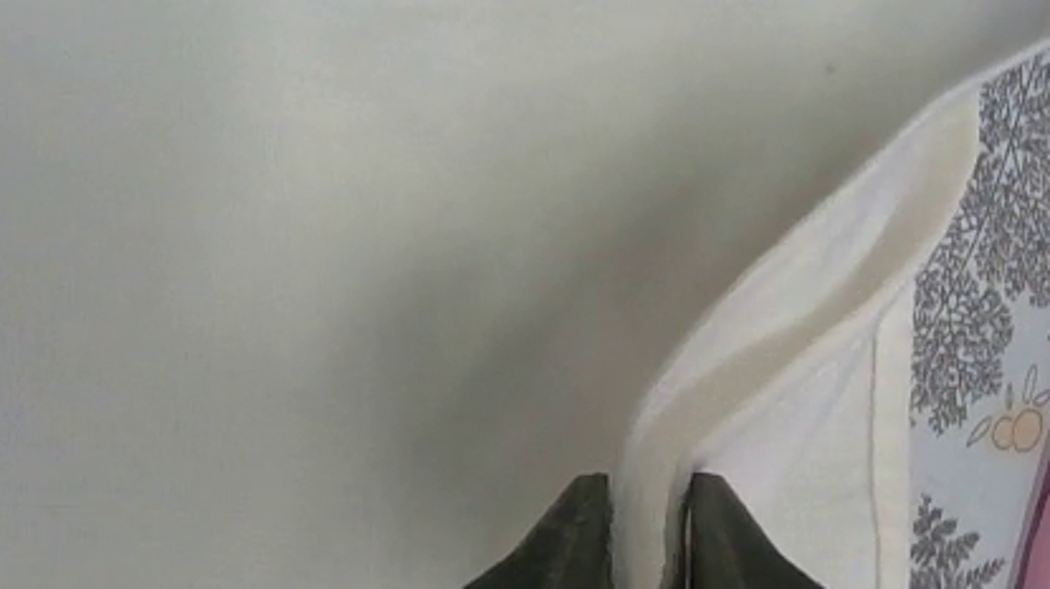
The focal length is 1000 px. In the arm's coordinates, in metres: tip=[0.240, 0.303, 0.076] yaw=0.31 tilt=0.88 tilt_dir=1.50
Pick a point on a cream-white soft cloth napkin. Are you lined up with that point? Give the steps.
Cream-white soft cloth napkin: pixel (332, 115)
Where the gripper would land if lowered straight down: (647, 500)
Offset right in the picture ≈ -0.037 m
Offset up in the picture ≈ 0.063 m
Picture right, in the arm's axes = (cos(yaw), sin(yaw)) = (cos(0.31), sin(0.31)) = (0.952, 0.305)
Picture up, in the arm's axes = (-sin(yaw), cos(yaw)) = (-0.305, 0.952)
Move = offset right × picture right + offset up × picture up = -0.037 × (0.952, 0.305) + 0.063 × (-0.305, 0.952) = (-0.054, 0.049) m
Goal = tip + move = (0.240, 0.303) + (-0.054, 0.049) = (0.186, 0.352) m
Distance to move = √((-0.054)² + 0.049²) = 0.073 m
Lined up (within 0.02 m)? 0.073 ≥ 0.02, so no
